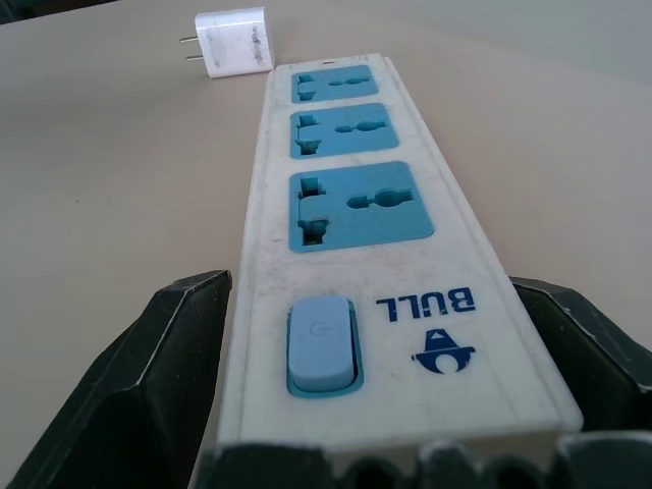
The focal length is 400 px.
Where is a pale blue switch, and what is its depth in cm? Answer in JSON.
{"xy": [320, 338], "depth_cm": 6.9}
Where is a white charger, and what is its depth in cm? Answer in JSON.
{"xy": [231, 36], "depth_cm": 24.7}
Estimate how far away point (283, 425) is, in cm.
6.3
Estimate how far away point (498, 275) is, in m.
0.079
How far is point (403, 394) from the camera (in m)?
0.064
